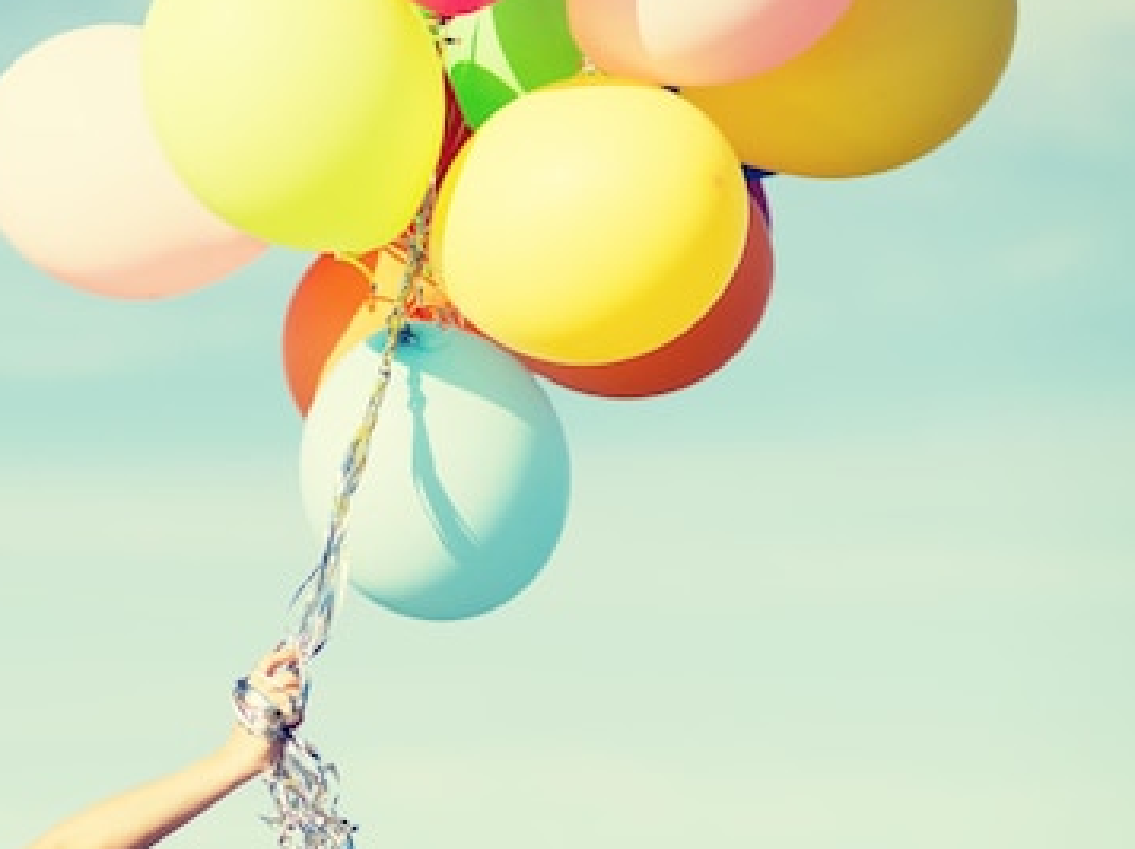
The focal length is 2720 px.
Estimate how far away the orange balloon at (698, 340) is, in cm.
350.8
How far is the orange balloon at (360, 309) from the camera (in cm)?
358.8
